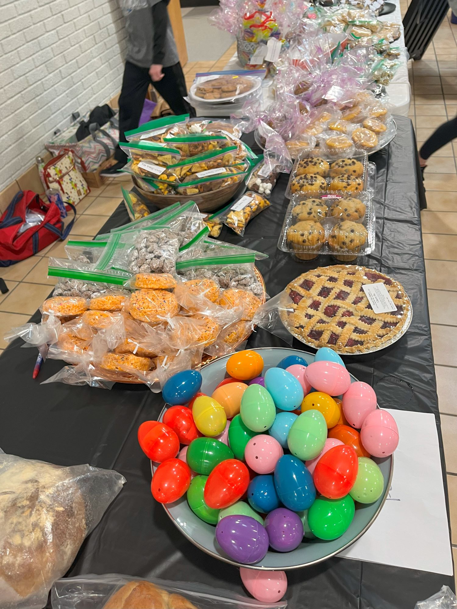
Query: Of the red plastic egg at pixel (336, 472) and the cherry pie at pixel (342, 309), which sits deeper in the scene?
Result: cherry pie
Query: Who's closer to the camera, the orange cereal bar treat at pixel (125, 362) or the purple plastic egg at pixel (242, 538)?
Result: purple plastic egg
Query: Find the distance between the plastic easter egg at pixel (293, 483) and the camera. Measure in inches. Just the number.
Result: 22.2
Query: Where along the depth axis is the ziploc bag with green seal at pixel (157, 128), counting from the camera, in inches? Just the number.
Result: 45.2
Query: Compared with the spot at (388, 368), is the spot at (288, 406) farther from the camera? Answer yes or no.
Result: no
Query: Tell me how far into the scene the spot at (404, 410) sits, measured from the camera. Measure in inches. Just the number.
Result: 28.6
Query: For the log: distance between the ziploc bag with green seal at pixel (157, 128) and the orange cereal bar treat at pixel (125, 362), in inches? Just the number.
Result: 24.2
